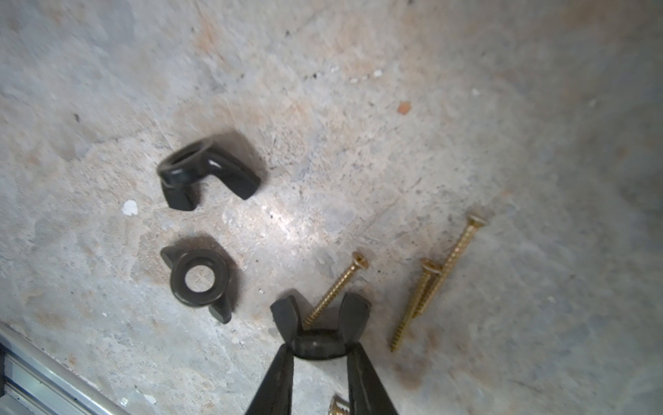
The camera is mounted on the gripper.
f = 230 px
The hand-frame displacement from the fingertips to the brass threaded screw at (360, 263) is 1.5 cm right, 3.8 cm up and 0.7 cm forward.
